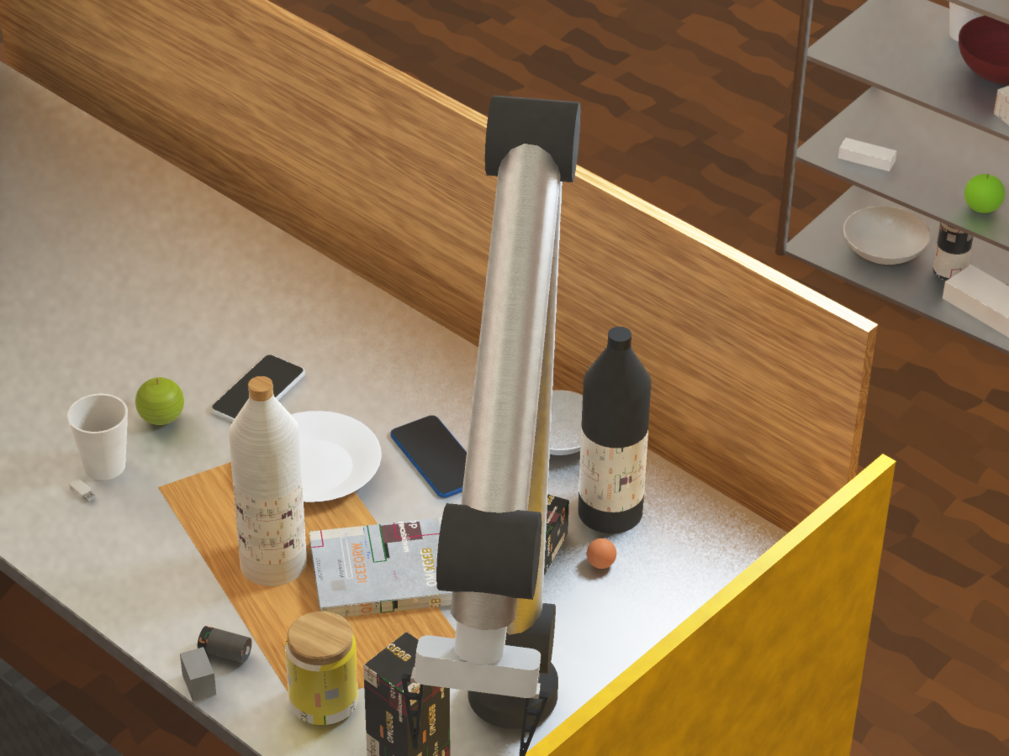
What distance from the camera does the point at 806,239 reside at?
492.7 centimetres

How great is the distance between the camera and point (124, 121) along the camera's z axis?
4.02m

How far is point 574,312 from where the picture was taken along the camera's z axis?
11.227 ft

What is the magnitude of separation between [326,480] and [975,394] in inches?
67.19

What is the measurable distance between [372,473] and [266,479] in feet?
0.93

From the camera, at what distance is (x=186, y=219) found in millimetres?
3765

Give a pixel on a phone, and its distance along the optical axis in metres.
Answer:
(266, 367), 3.485 metres

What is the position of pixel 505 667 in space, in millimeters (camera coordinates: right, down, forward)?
(1, 287, 2399)

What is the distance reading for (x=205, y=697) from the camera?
301.4 cm

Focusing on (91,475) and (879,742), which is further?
(879,742)

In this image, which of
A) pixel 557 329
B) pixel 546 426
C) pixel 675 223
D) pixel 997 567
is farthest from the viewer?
pixel 997 567

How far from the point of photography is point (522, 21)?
5560 millimetres

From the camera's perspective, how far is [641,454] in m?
3.17

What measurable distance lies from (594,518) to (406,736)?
21.01 inches

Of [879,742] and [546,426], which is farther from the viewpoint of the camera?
[879,742]

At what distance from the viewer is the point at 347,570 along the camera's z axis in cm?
315.4

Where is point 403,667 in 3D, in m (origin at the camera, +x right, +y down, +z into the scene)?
(-0.117, 0.335, 2.798)

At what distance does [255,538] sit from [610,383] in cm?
49.7

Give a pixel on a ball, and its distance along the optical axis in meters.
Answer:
(601, 553), 3.167 meters
